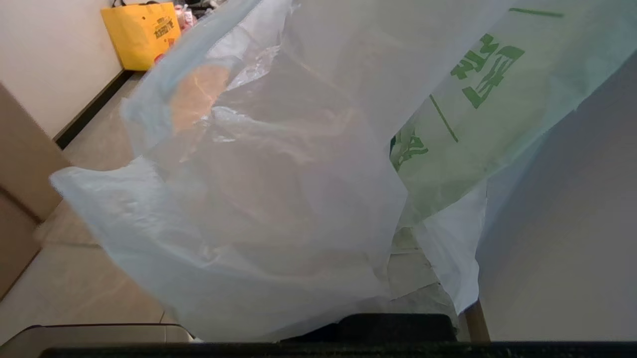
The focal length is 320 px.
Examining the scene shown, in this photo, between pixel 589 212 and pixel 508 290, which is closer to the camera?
pixel 589 212

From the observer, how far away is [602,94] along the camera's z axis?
35.7 centimetres

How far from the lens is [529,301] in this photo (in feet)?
1.59

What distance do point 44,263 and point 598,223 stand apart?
115.1 centimetres

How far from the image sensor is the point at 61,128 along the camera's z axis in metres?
1.15

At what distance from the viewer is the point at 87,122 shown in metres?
1.25

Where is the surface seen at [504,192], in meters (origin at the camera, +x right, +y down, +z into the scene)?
(0.316, 0.023, 0.545)

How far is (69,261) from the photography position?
0.83 m

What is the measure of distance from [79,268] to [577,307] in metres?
1.03

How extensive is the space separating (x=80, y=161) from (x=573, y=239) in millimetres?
1346

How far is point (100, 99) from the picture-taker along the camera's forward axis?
1.31 m

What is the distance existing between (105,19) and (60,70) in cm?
32.2

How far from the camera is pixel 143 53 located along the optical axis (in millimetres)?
1378

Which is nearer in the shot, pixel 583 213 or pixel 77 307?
pixel 583 213

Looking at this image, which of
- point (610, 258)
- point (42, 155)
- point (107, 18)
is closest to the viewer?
point (610, 258)

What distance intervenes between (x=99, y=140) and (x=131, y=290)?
0.67 metres

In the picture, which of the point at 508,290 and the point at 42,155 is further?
the point at 42,155

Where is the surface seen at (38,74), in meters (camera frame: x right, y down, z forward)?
(-0.932, -0.345, 1.061)

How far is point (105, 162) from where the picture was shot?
109.0 centimetres

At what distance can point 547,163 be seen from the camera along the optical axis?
0.45 meters

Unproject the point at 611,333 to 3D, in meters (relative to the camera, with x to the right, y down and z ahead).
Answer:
(0.312, 0.165, 0.340)

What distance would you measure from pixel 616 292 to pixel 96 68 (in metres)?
1.65

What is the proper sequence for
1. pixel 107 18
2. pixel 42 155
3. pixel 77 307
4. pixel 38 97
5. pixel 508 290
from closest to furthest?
pixel 508 290
pixel 77 307
pixel 42 155
pixel 38 97
pixel 107 18
